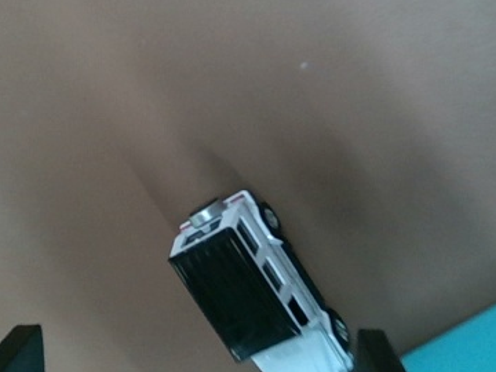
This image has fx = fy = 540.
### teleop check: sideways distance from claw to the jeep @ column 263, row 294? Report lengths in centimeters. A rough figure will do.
right 2 cm

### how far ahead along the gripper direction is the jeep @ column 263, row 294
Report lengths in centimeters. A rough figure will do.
approx. 10 cm

